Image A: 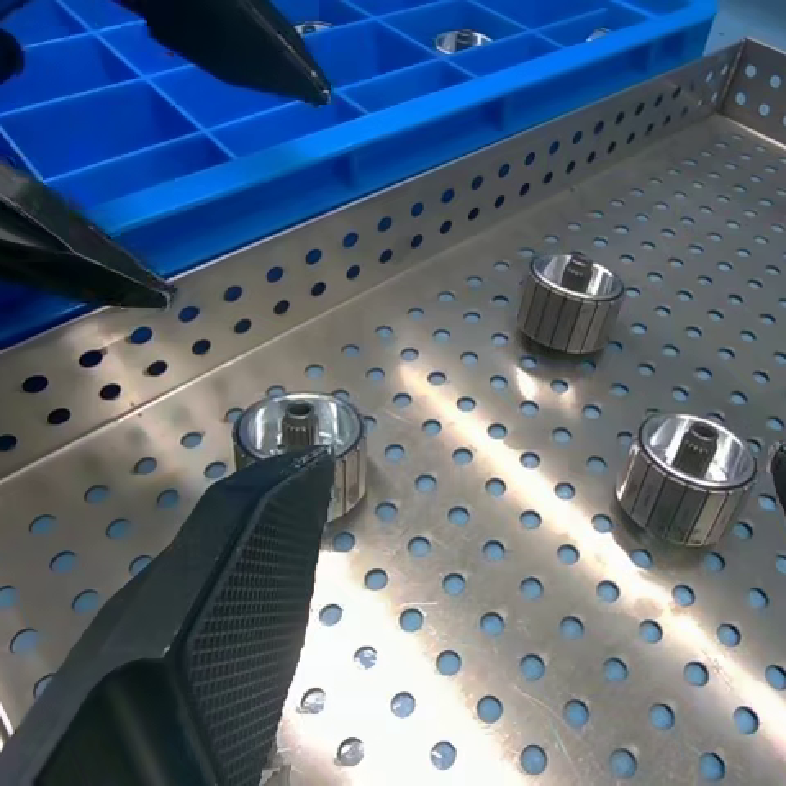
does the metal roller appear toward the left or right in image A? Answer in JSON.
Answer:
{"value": "right"}
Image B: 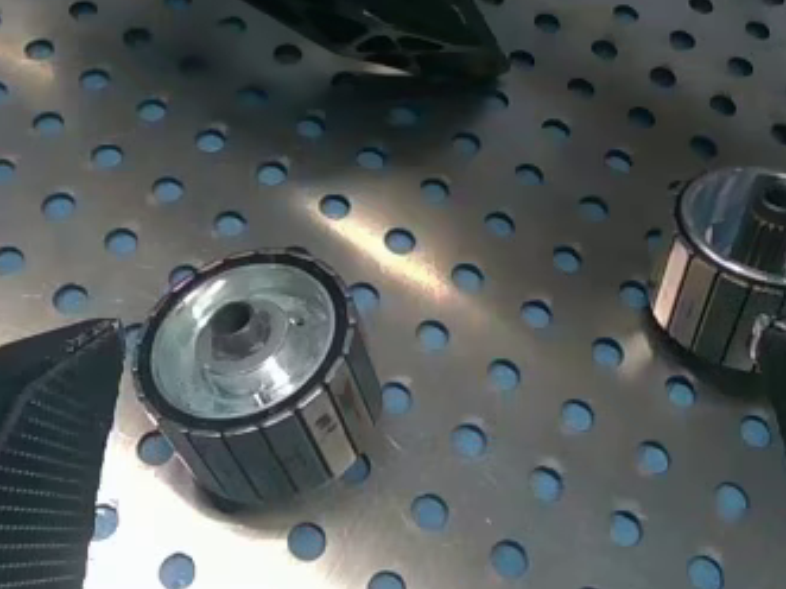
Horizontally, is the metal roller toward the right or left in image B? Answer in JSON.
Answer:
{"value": "left"}
